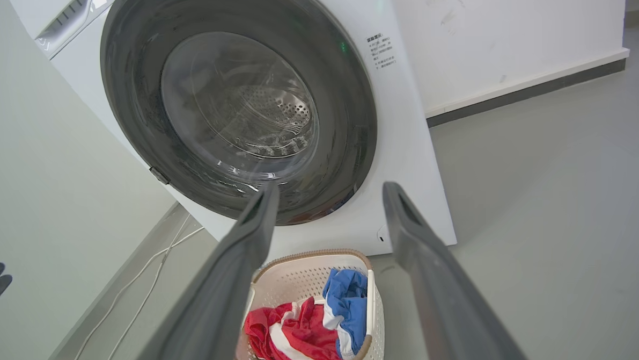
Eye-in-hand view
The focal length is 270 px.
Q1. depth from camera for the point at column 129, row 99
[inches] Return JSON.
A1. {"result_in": 18.7}

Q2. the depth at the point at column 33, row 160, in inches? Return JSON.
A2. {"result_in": 37.2}

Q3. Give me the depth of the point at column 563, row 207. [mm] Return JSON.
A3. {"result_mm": 586}

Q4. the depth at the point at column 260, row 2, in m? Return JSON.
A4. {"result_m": 0.325}

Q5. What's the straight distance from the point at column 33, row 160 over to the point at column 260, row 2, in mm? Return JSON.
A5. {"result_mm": 1159}

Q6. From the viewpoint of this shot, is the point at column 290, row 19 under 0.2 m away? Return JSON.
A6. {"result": false}

